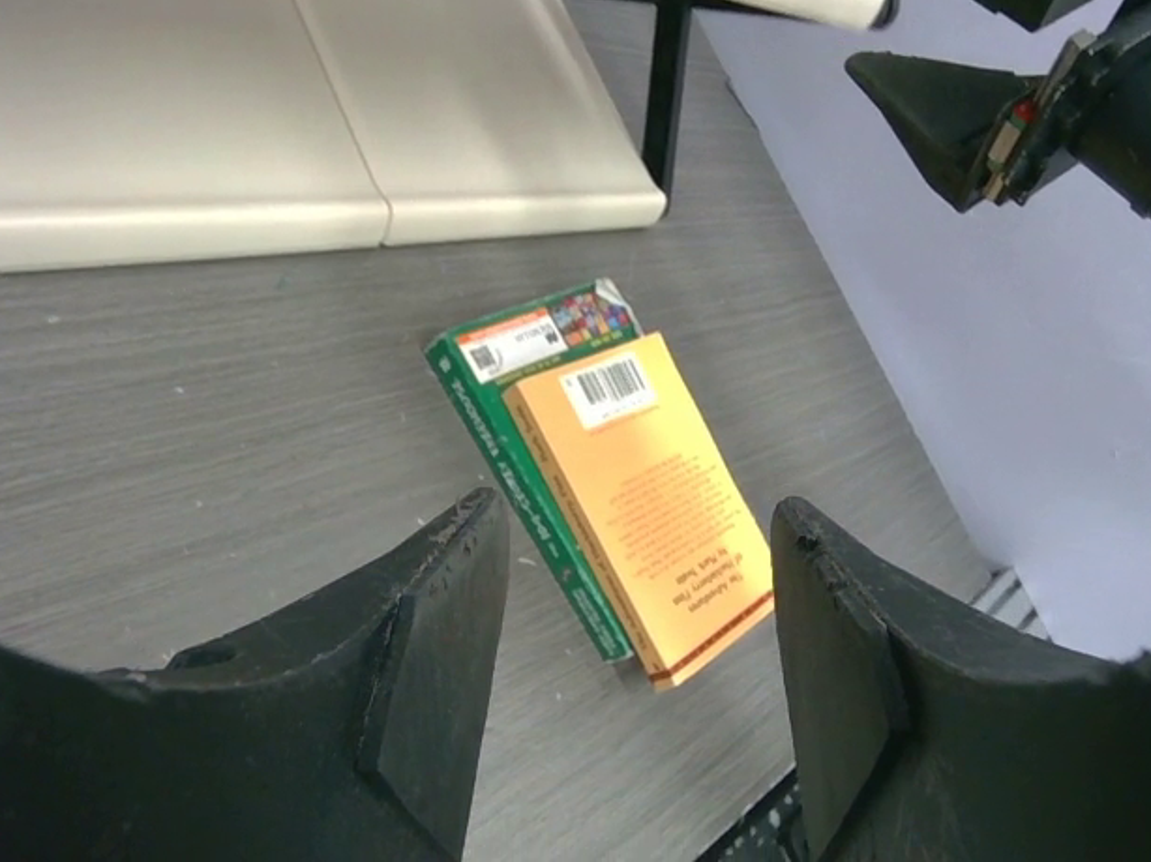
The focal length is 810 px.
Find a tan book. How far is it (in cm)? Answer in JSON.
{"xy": [608, 420], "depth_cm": 44.0}
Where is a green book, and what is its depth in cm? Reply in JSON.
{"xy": [548, 332], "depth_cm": 46.6}
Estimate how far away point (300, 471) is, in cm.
37.0
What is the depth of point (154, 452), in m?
0.334
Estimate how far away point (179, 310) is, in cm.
36.5
